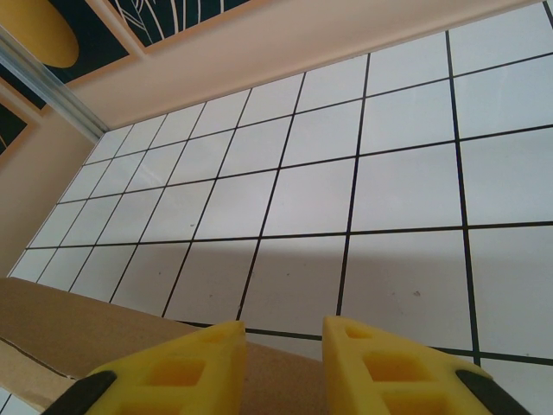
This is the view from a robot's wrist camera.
How much distance lies between the surface at [524, 258] and the surface at [133, 90], point to point (centimeters)? -> 71.9
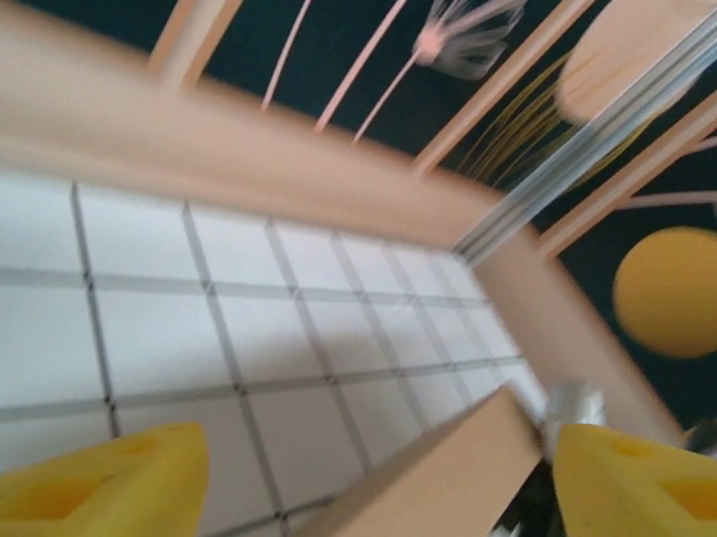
How much distance lies between the surface at [468, 400] and the aluminium post at [632, 94], point to point (centimeters)? -> 51.3
